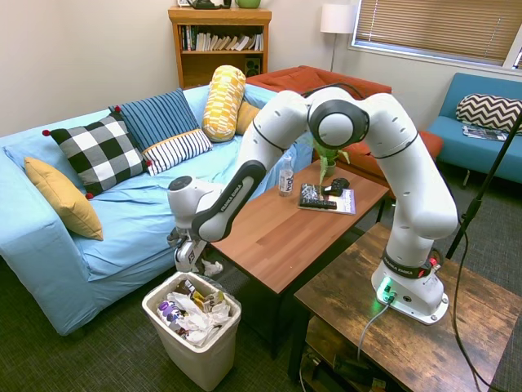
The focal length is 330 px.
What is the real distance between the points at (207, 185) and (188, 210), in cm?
8.4
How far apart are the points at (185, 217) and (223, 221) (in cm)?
14.1
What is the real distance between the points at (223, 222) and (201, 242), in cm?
22.6
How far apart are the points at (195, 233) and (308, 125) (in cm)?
43.4
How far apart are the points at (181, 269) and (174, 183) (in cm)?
25.0
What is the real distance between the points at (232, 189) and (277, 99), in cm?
23.1
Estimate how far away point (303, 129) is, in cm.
76.8
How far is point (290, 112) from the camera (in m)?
0.725
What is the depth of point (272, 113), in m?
0.738
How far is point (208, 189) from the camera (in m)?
0.877
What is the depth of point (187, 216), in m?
0.883
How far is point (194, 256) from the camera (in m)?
0.957
